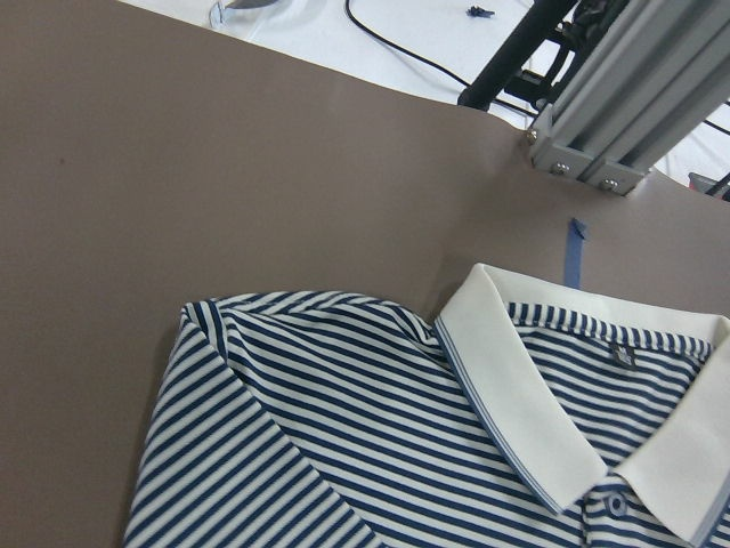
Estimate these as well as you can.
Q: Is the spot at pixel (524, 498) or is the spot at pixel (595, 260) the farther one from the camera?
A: the spot at pixel (595, 260)
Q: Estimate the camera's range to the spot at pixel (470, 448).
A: about 25.5 centimeters
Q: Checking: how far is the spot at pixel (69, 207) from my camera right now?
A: about 26.3 centimeters
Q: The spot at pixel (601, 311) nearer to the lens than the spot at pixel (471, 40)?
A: yes
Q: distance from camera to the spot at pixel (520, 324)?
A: about 28.4 centimeters
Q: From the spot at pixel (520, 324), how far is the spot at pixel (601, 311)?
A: about 5.3 centimeters
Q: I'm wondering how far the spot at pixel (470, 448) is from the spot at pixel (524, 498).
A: about 3.3 centimeters
